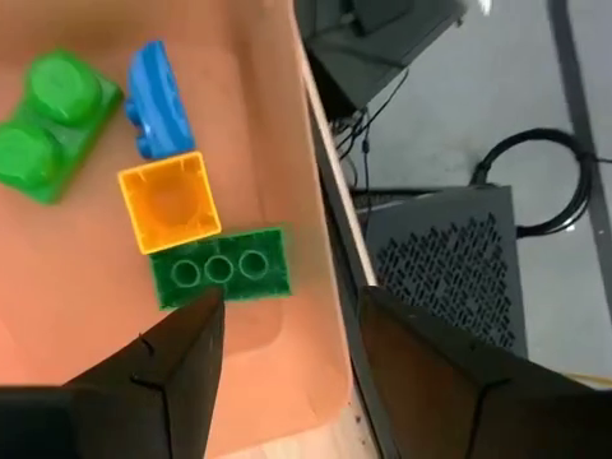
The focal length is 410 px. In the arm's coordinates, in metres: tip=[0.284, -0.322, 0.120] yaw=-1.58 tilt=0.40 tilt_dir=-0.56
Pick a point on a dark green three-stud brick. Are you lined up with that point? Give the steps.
Dark green three-stud brick: at (221, 267)
Spot straight below the gripper: (233, 266)
Error right in the image ≈ -0.006 m
Error up in the image ≈ -0.001 m
Image right, in the arm's axes = (cos(yaw), sin(yaw)) = (cos(-1.58), sin(-1.58)) = (-0.009, -1.000)
Image up, in the arm's axes = (-sin(yaw), cos(yaw)) = (1.000, -0.009)
Move = error right × image right + error up × image up = -0.006 × (-0.009, -1.000) + (-0.001) × (1.000, -0.009) = (-0.001, 0.006) m
Target = tip + move = (0.284, -0.322) + (-0.001, 0.006) = (0.283, -0.316) m
Distance to move = √((-0.001)² + 0.006²) = 0.006 m
Lined up (within 0.02 m)? 0.006 < 0.02, so yes
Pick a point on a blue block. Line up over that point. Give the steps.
Blue block: at (160, 98)
Spot straight below the gripper: (233, 266)
Error right in the image ≈ -0.034 m
Error up in the image ≈ 0.071 m
Image right, in the arm's axes = (cos(yaw), sin(yaw)) = (cos(-1.58), sin(-1.58)) = (-0.009, -1.000)
Image up, in the arm's axes = (-sin(yaw), cos(yaw)) = (1.000, -0.009)
Move = error right × image right + error up × image up = -0.034 × (-0.009, -1.000) + 0.071 × (1.000, -0.009) = (0.071, 0.033) m
Target = tip + move = (0.284, -0.322) + (0.071, 0.033) = (0.355, -0.289) m
Distance to move = √(0.071² + 0.033²) = 0.078 m
Lined up already (within 0.02 m)? 0.078 ≥ 0.02, so no
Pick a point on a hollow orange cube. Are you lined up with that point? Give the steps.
Hollow orange cube: at (170, 202)
Spot straight below the gripper: (233, 266)
Error right in the image ≈ -0.029 m
Error up in the image ≈ 0.029 m
Image right, in the arm's axes = (cos(yaw), sin(yaw)) = (cos(-1.58), sin(-1.58)) = (-0.009, -1.000)
Image up, in the arm's axes = (-sin(yaw), cos(yaw)) = (1.000, -0.009)
Move = error right × image right + error up × image up = -0.029 × (-0.009, -1.000) + 0.029 × (1.000, -0.009) = (0.029, 0.029) m
Target = tip + move = (0.284, -0.322) + (0.029, 0.029) = (0.313, -0.293) m
Distance to move = √(0.029² + 0.029²) = 0.041 m
Lined up (within 0.02 m)? 0.041 ≥ 0.02, so no
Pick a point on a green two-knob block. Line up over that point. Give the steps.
Green two-knob block: at (43, 125)
Spot straight below the gripper: (233, 266)
Error right in the image ≈ -0.081 m
Error up in the image ≈ 0.059 m
Image right, in the arm's axes = (cos(yaw), sin(yaw)) = (cos(-1.58), sin(-1.58)) = (-0.009, -1.000)
Image up, in the arm's axes = (-sin(yaw), cos(yaw)) = (1.000, -0.009)
Move = error right × image right + error up × image up = -0.081 × (-0.009, -1.000) + 0.059 × (1.000, -0.009) = (0.060, 0.080) m
Target = tip + move = (0.284, -0.322) + (0.060, 0.080) = (0.344, -0.242) m
Distance to move = √(0.060² + 0.080²) = 0.100 m
Lined up already (within 0.02 m)? 0.100 ≥ 0.02, so no
